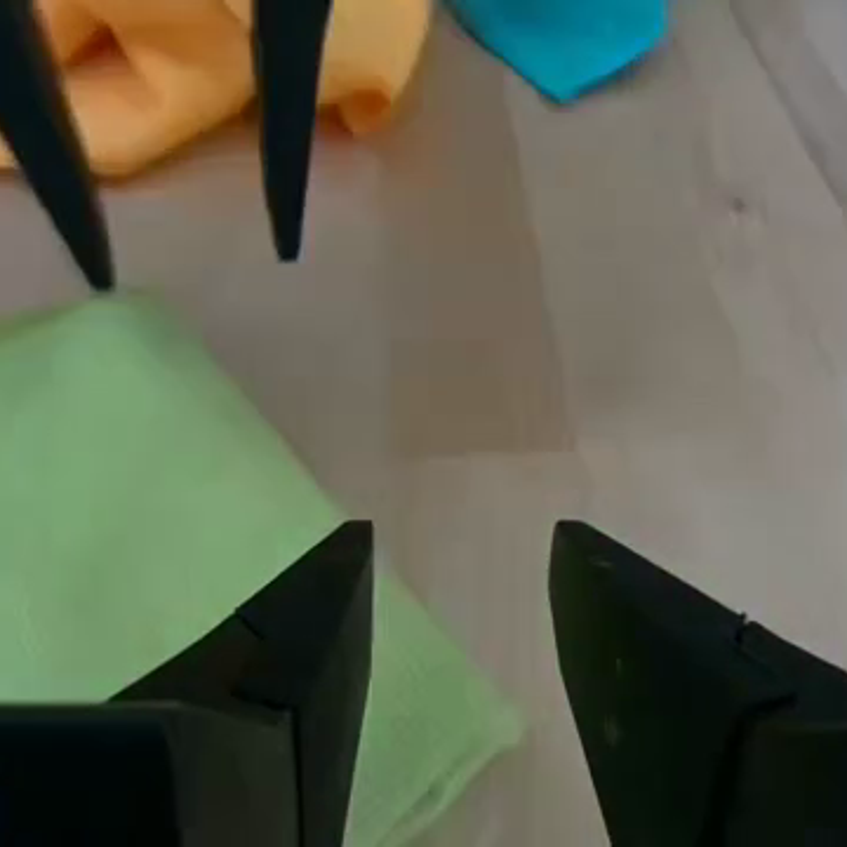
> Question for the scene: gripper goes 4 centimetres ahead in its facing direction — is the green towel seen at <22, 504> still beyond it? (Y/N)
Y
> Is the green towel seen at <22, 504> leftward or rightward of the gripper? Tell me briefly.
Left!
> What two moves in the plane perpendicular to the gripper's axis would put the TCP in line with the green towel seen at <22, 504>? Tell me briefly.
Shift 9.7 centimetres left and 2.0 centimetres down.
